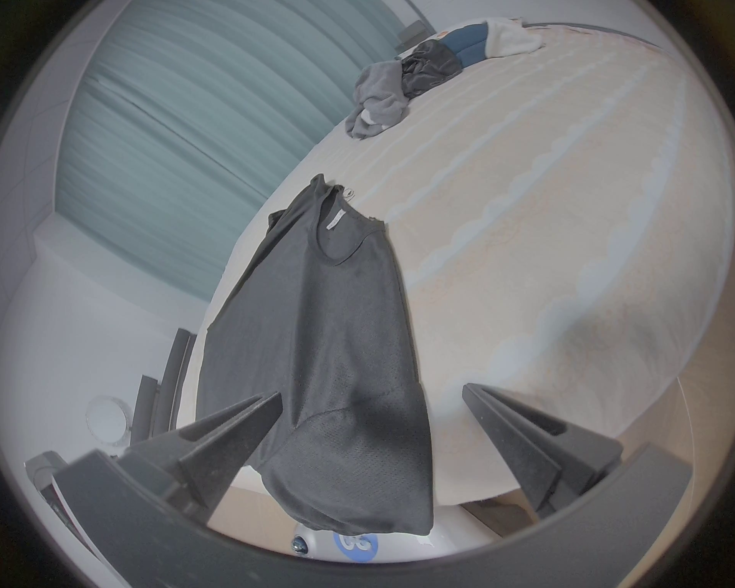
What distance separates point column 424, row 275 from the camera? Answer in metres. roughly 0.133 metres
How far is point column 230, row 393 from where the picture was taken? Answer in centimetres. roughly 24.9 centimetres
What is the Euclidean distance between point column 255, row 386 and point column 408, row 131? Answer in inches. roughly 16.6 inches
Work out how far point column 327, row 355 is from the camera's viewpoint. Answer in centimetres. roughly 15.2 centimetres
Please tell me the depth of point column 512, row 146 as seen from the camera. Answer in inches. roughly 4.9 inches
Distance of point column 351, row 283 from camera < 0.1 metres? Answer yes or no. no
